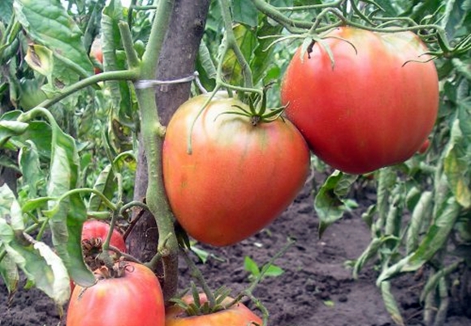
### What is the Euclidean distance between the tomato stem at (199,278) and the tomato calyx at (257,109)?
136 millimeters

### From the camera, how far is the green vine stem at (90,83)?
697 millimeters

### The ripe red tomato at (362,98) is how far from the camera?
700 millimeters

